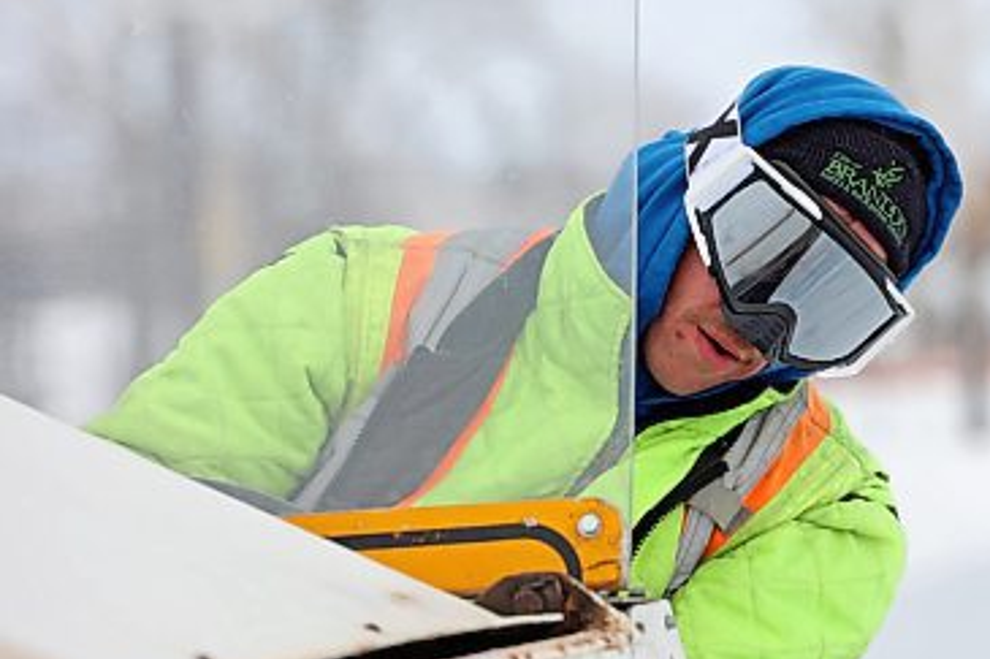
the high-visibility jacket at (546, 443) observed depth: 237.5 cm
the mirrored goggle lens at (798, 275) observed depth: 289.3 cm
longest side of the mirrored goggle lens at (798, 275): 19.8 cm
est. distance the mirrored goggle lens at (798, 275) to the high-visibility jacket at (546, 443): 58.4 cm
